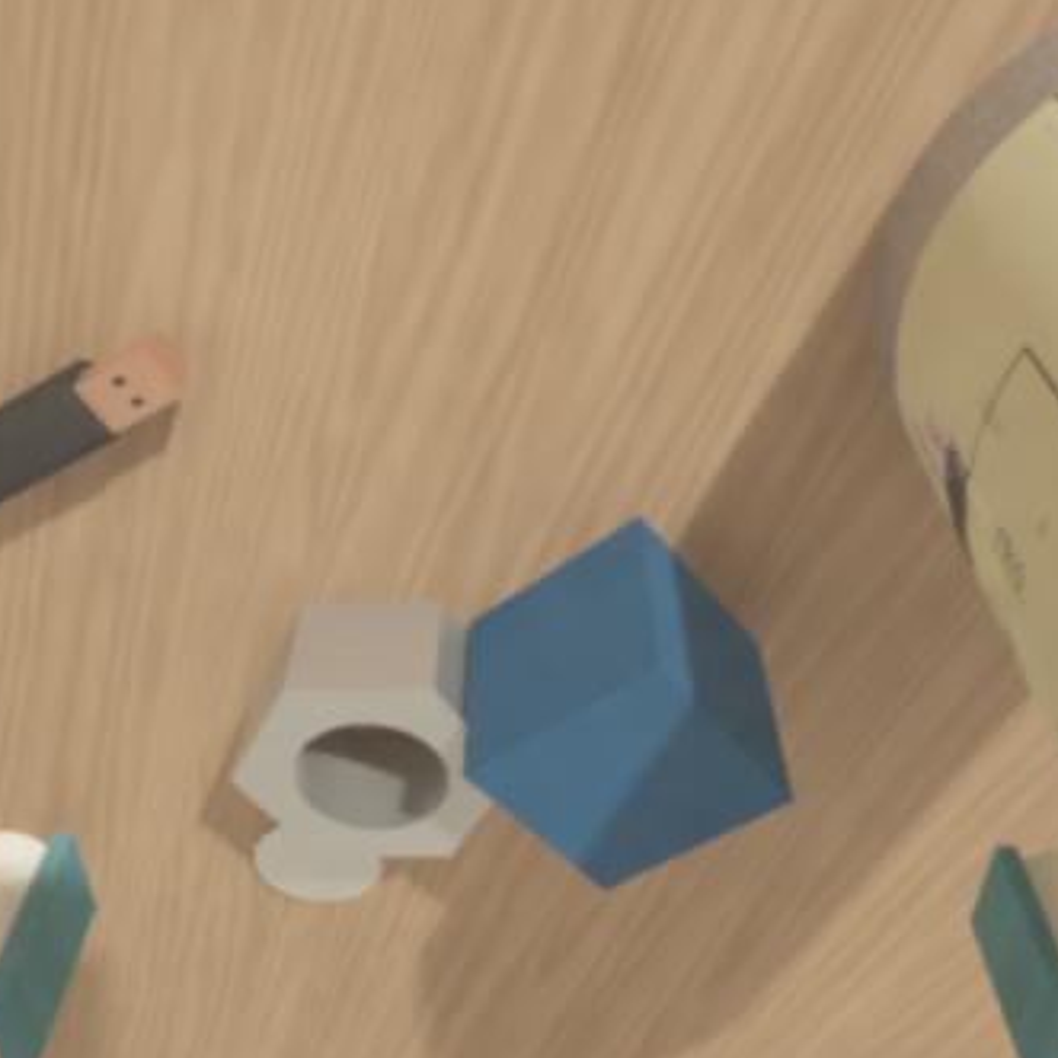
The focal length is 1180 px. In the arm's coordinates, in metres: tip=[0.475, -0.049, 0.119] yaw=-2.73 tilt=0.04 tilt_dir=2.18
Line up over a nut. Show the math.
Nut: pixel (350, 768)
Where the gripper would land: (531, 546)
Error right in the picture ≈ -0.031 m
Error up in the picture ≈ -0.041 m
Picture right, in the arm's axes = (cos(yaw), sin(yaw)) = (cos(-2.73), sin(-2.73)) = (-0.916, -0.400)
Picture up, in the arm's axes = (-sin(yaw), cos(yaw)) = (0.400, -0.916)
Move = error right × picture right + error up × picture up = -0.031 × (-0.916, -0.400) + (-0.041) × (0.400, -0.916) = (0.012, 0.050) m
New position = tip + move = (0.475, -0.049) + (0.012, 0.050) = (0.487, 0.001) m
Distance to move = √(0.012² + 0.050²) = 0.051 m
Lined up before moving (within 0.02 m)? 0.051 ≥ 0.02, so no
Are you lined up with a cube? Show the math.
Cube: pixel (621, 711)
Where the gripper would land: (531, 546)
Error right in the picture ≈ 0.012 m
Error up in the picture ≈ -0.002 m
Picture right, in the arm's axes = (cos(yaw), sin(yaw)) = (cos(-2.73), sin(-2.73)) = (-0.916, -0.400)
Picture up, in the arm's axes = (-sin(yaw), cos(yaw)) = (0.400, -0.916)
Move = error right × picture right + error up × picture up = 0.012 × (-0.916, -0.400) + (-0.002) × (0.400, -0.916) = (-0.012, -0.003) m
New position = tip + move = (0.475, -0.049) + (-0.012, -0.003) = (0.463, -0.052) m
Distance to move = √((-0.012)² + (-0.003)²) = 0.012 m
Lined up (within 0.02 m)? 0.012 < 0.02, so yes
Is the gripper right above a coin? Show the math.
Coin: pixel (311, 874)
Where the gripper would land: (531, 546)
Error right in the picture ≈ -0.042 m
Error up in the picture ≈ -0.079 m
Picture right, in the arm's axes = (cos(yaw), sin(yaw)) = (cos(-2.73), sin(-2.73)) = (-0.916, -0.400)
Picture up, in the arm's axes = (-sin(yaw), cos(yaw)) = (0.400, -0.916)
Move = error right × picture right + error up × picture up = -0.042 × (-0.916, -0.400) + (-0.079) × (0.400, -0.916) = (0.007, 0.089) m
New position = tip + move = (0.475, -0.049) + (0.007, 0.089) = (0.482, 0.040) m
Distance to move = √(0.007² + 0.089²) = 0.089 m
Lined up (within 0.02 m)? 0.089 ≥ 0.02, so no
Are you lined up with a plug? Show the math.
Plug: pixel (49, 426)
Where the gripper would land: (531, 546)
Error right in the picture ≈ -0.064 m
Error up in the picture ≈ 0.028 m
Picture right, in the arm's axes = (cos(yaw), sin(yaw)) = (cos(-2.73), sin(-2.73)) = (-0.916, -0.400)
Picture up, in the arm's axes = (-sin(yaw), cos(yaw)) = (0.400, -0.916)
Move = error right × picture right + error up × picture up = -0.064 × (-0.916, -0.400) + 0.028 × (0.400, -0.916) = (0.070, 0.000) m
New position = tip + move = (0.475, -0.049) + (0.070, 0.000) = (0.545, -0.049) m
Distance to move = √(0.070² + 0.000²) = 0.070 m
Lined up (within 0.02 m)? 0.070 ≥ 0.02, so no
